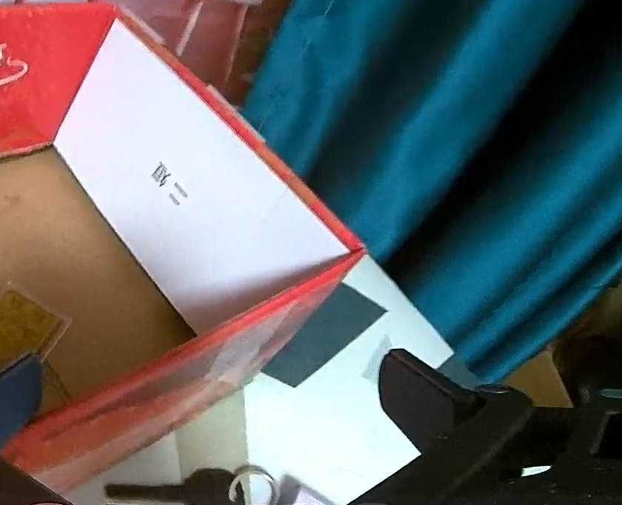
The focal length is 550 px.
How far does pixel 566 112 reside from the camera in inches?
16.76

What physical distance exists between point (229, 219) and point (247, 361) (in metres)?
0.080

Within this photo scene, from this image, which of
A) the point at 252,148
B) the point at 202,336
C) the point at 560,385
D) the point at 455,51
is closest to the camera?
the point at 202,336

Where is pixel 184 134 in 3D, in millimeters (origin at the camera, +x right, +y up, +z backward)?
(-72, 68, -309)

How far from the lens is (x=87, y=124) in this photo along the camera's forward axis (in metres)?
0.346

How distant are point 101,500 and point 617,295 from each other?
89.8cm

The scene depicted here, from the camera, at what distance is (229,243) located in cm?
30.7

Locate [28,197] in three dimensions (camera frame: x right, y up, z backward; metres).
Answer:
(-0.187, 0.036, -0.333)

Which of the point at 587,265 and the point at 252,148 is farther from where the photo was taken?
the point at 587,265

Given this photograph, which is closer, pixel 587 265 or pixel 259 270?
pixel 259 270

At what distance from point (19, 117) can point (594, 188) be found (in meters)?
0.461

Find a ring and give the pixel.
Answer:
(235, 489)

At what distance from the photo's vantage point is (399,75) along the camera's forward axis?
17.95 inches

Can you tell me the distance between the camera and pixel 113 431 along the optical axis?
0.192 m

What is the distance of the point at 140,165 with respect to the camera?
32.9 cm

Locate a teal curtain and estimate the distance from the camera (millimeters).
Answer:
[571,5], 365 millimeters

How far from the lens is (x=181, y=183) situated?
1.037ft

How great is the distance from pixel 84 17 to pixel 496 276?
1.366ft

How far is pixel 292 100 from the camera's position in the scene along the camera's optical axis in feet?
1.775
